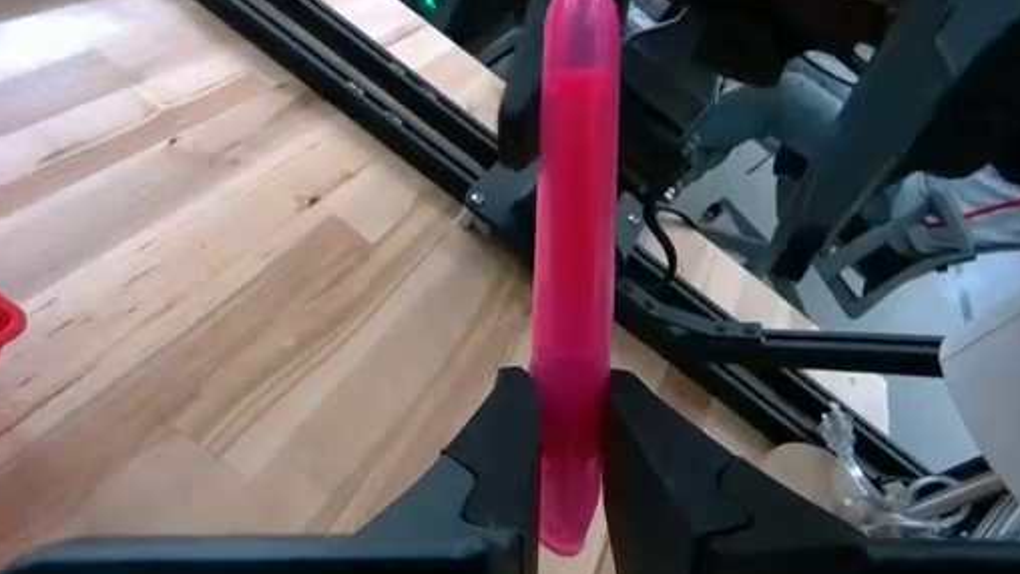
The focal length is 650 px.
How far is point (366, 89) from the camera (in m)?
0.487
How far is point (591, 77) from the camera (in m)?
0.086
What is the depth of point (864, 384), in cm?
59.9
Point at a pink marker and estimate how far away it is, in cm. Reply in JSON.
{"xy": [575, 271], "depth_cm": 9.2}
